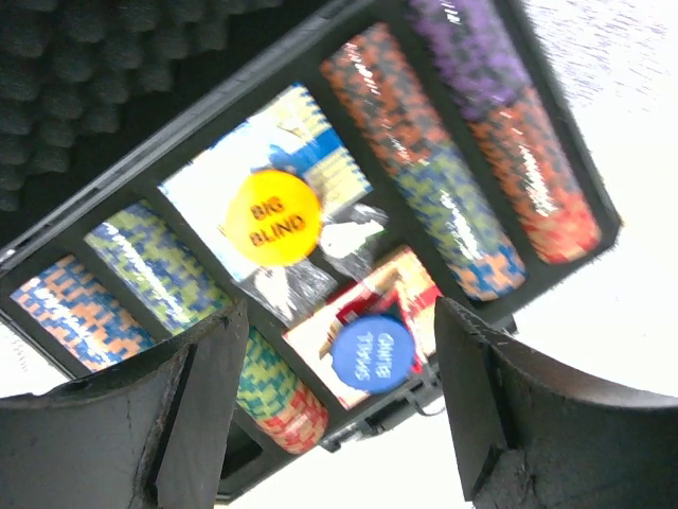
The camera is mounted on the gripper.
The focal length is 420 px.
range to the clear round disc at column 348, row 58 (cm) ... not in frame
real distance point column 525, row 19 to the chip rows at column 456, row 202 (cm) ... 10.2
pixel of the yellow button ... column 272, row 217
